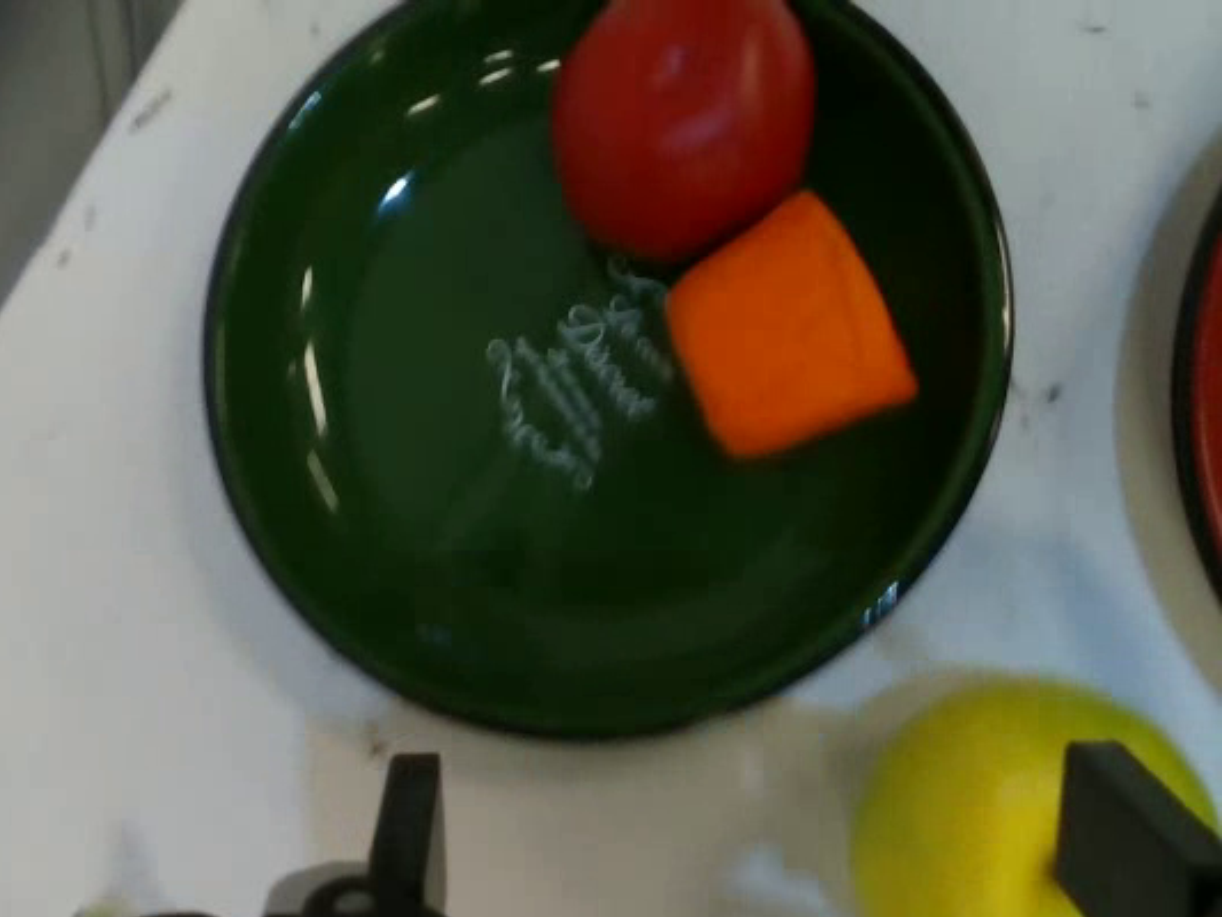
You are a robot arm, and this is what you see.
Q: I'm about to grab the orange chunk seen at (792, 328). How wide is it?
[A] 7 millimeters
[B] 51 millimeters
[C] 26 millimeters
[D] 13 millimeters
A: [B]
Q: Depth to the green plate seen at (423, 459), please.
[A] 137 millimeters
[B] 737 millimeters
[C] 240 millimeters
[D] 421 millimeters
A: [D]
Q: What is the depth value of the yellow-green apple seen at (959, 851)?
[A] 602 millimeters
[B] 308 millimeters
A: [B]
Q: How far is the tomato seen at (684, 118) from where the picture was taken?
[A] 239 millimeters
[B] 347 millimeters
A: [B]
